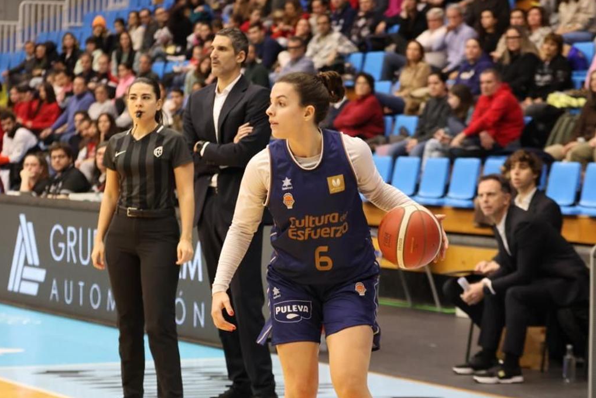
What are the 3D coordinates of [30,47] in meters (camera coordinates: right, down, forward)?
(-4.96, -2.81, 21.64)

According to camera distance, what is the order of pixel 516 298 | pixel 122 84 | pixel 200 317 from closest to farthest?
1. pixel 516 298
2. pixel 200 317
3. pixel 122 84

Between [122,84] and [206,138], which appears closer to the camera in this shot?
[206,138]

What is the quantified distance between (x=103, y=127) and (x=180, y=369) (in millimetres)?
7905

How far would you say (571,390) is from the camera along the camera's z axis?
7447 millimetres

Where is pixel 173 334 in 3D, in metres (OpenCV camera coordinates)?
(-0.66, 0.72, 6.20)

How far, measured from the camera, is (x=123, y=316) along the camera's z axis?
632 cm

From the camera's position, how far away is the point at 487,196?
795 cm

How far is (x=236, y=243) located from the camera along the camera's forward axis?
4649mm

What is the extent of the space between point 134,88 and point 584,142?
18.8ft

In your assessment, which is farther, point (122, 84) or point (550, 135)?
point (122, 84)

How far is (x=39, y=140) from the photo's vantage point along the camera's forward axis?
17.6 m

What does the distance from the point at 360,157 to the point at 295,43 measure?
9.72 m

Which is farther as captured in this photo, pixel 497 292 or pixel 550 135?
pixel 550 135

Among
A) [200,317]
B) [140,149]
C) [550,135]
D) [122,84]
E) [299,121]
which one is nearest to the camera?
[299,121]

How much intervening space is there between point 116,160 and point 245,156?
70 centimetres

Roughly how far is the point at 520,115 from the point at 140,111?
5987 mm

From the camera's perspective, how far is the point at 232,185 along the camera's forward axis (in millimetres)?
6611

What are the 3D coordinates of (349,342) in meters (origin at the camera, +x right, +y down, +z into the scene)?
(0.19, 0.54, 4.36)

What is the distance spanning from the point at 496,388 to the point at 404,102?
6290 mm

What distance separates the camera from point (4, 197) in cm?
1152

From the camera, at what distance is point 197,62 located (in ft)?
53.0

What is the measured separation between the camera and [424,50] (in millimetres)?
13654
